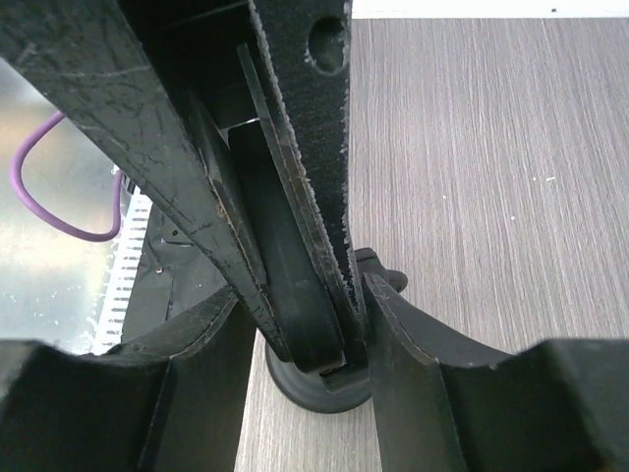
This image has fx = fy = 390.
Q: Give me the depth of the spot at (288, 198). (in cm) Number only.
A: 8.5
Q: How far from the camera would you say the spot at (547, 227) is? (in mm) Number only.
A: 395
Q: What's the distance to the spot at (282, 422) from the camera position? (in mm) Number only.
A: 339
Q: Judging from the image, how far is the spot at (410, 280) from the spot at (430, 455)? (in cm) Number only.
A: 32.0
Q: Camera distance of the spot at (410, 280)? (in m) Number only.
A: 0.381
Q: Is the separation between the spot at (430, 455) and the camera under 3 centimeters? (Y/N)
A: N
